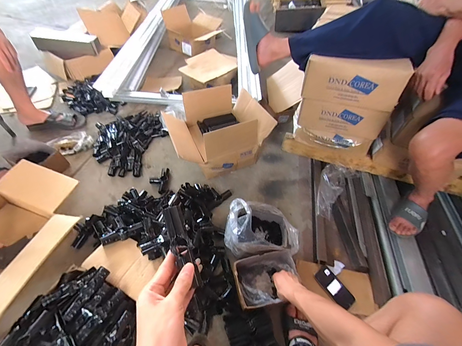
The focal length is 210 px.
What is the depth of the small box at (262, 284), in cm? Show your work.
Endpoints: (236, 285), (297, 271)
Actual size ≈ 21.4 cm
Size in pixels = √((297 − 236)² + (285 − 271)²) = 63 px
Depth = focal length × actual size / size in pixels = 210 × 21.4 / 63 = 71.3 cm
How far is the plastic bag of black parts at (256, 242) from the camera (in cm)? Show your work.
Endpoints: (224, 232), (298, 232)
Actual size ≈ 28.9 cm
Size in pixels = 298 − 224 = 74 px
Depth = focal length × actual size / size in pixels = 210 × 28.9 / 74 = 82.0 cm
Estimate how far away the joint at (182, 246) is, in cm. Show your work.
Endpoints: (168, 206), (195, 288)
Actual size ≈ 13.8 cm
Size in pixels = √((195 − 168)² + (288 − 206)²) = 86 px
Depth = focal length × actual size / size in pixels = 210 × 13.8 / 86 = 33.7 cm
